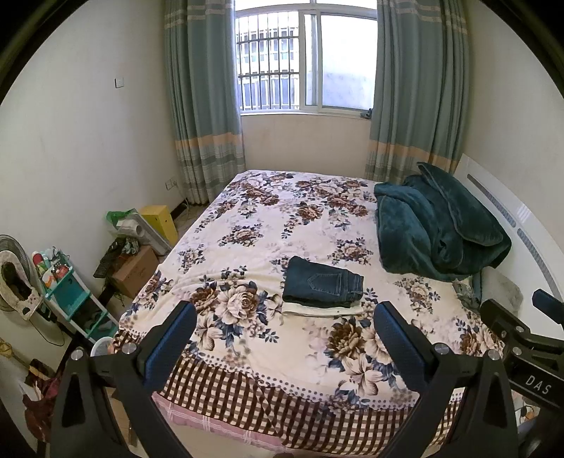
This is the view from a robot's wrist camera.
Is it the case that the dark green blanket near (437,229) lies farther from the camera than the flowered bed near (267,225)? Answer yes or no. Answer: no
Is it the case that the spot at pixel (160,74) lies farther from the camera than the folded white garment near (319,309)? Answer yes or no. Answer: yes
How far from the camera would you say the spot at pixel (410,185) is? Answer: 126.6 cm
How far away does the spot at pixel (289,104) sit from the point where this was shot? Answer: 178.2 cm
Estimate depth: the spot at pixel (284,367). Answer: 59.8 cm
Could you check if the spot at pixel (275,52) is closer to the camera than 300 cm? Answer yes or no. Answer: yes
